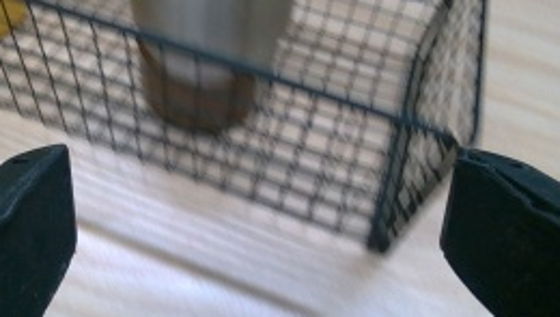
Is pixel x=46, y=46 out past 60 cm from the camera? No
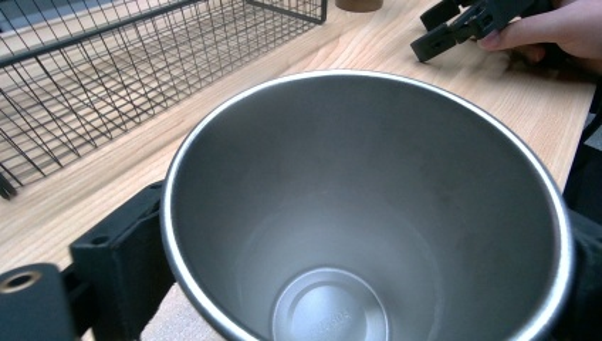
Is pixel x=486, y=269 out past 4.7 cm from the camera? Yes
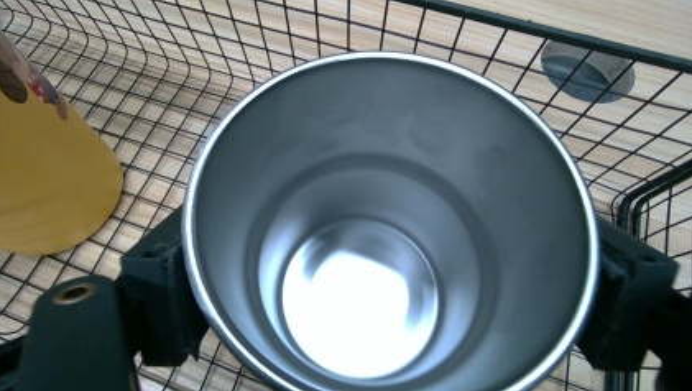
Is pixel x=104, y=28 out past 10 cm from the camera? Yes
